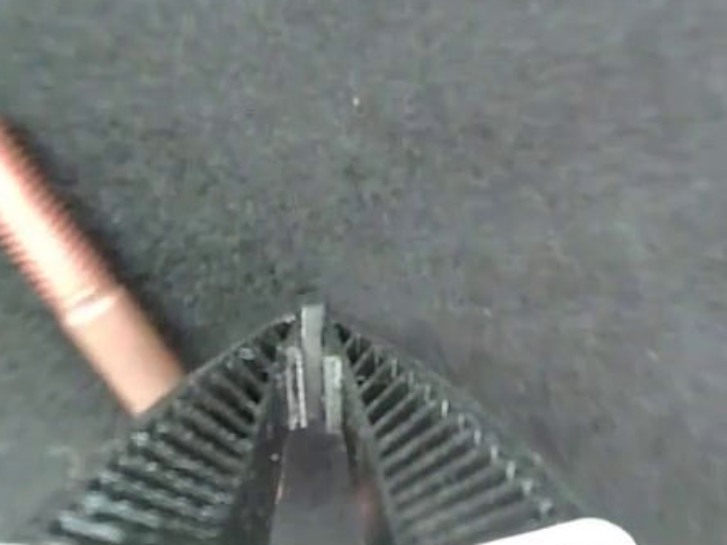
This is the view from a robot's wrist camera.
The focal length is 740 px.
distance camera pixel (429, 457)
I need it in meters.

0.097

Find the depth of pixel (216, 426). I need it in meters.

0.102

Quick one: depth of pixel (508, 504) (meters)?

0.089

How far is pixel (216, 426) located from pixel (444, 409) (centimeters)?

3.1

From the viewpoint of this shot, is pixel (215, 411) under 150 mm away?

yes

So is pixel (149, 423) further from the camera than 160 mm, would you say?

no

